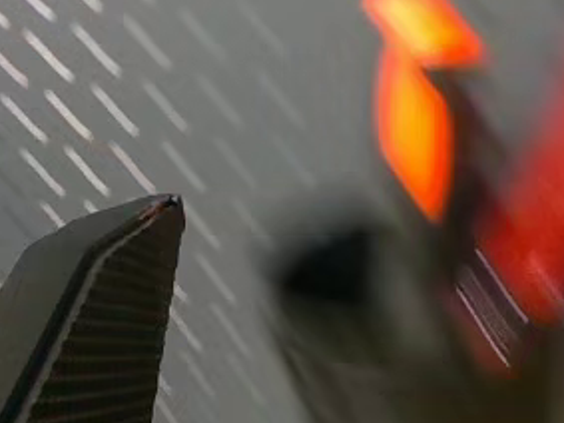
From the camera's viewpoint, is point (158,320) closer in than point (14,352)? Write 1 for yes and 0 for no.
0
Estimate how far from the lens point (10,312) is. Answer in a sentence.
The distance between the lens and point (10,312) is 3.0 inches.
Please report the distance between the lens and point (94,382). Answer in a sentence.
Along the camera's viewing axis, point (94,382) is 3.0 inches out.
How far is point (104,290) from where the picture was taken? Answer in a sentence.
The camera sees point (104,290) at a depth of 3.1 inches.
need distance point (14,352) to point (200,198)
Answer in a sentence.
As the crow flies, point (14,352) to point (200,198) is 10.1 inches.
